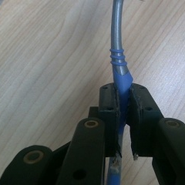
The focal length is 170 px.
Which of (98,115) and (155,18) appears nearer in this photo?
(98,115)

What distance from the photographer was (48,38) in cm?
13.9

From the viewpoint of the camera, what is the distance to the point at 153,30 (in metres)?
0.134

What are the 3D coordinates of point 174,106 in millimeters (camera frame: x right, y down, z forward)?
(68, 12, 133)

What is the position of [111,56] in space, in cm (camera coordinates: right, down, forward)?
(1.1, -2.1, 9.7)

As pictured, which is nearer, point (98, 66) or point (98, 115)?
point (98, 115)

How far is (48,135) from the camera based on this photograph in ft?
0.457

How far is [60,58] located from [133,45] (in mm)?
61

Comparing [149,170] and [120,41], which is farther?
[149,170]

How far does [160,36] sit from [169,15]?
1.9cm

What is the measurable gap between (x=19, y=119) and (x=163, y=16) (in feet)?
0.475

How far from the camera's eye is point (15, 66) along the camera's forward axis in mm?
140

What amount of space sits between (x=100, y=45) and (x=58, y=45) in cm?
3.4

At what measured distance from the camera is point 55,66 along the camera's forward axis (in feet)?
0.455

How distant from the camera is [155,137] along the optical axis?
7.5 cm

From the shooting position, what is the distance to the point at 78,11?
0.137m

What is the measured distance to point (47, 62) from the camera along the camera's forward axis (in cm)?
13.9
